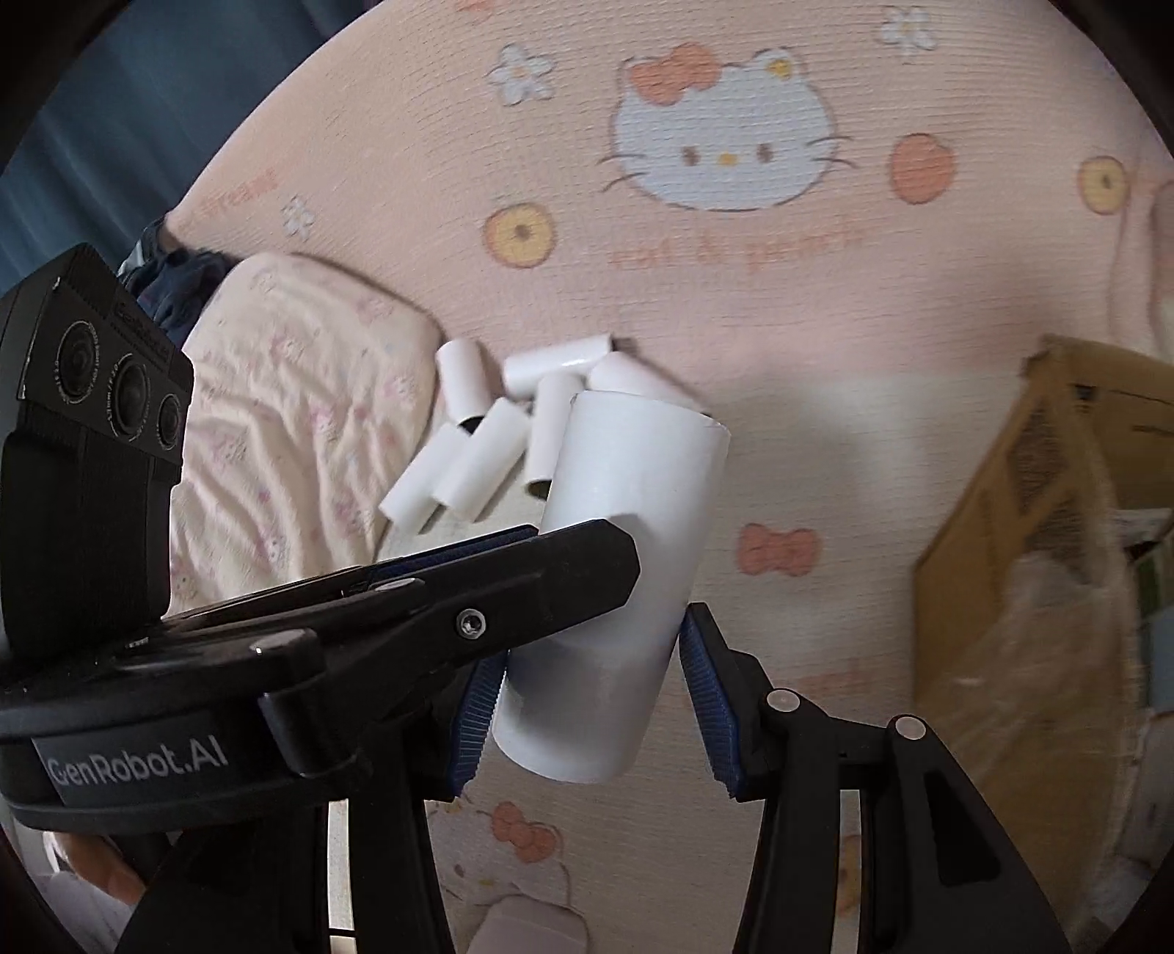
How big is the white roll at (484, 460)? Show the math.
True span ≈ 10.4 cm
Edges: (451, 509), (521, 409)
Span in pixels = sqrt((521 - 451)^2 + (509 - 409)^2) = 122 px
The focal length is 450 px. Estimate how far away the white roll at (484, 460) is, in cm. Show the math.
Depth = focal length * true span / span in pixels = 450 * 10.4 / 122 = 38.4 cm
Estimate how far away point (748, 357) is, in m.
0.374
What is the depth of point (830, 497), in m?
0.297
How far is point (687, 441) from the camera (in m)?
0.106
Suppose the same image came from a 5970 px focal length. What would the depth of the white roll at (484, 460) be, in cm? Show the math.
Depth = focal length * true span / span in pixels = 5970 * 10.4 / 122 = 508.9 cm
